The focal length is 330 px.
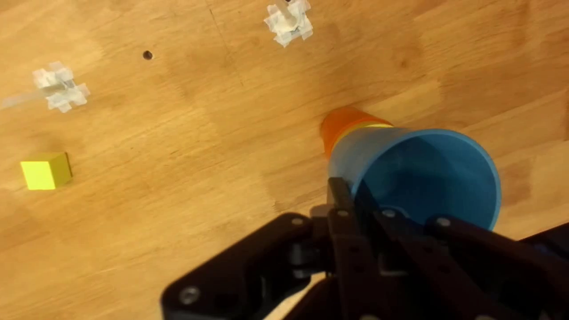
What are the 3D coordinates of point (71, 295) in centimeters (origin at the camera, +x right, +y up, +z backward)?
(-30.3, -18.9, -46.3)

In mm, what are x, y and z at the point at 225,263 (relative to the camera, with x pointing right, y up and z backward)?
(-18, -30, -97)

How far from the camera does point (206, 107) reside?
374 mm

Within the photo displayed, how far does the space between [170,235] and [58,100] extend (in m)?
0.21

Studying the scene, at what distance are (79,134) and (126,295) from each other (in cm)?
24.7

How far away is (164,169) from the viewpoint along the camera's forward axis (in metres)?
0.40

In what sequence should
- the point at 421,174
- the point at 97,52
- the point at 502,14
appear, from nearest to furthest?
1. the point at 421,174
2. the point at 97,52
3. the point at 502,14

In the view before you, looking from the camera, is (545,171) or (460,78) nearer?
(460,78)

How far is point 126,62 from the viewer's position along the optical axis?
34.6 cm

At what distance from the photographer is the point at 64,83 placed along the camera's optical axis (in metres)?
0.35

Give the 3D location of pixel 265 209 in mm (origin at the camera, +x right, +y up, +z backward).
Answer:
(-27, -63, -438)

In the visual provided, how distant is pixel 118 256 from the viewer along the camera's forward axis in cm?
44.4

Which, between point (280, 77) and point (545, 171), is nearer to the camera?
point (280, 77)

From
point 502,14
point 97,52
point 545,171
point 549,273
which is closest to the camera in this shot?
point 549,273

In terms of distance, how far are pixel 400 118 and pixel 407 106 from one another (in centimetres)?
1.6

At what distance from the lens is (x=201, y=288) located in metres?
0.09

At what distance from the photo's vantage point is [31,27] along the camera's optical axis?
0.32m

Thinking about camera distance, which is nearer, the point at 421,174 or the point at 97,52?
the point at 421,174

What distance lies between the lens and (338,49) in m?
0.36

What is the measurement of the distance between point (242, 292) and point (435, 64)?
378mm

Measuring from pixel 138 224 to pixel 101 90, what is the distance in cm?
17.5

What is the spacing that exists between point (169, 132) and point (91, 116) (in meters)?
0.09

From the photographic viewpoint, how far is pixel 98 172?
1.285ft
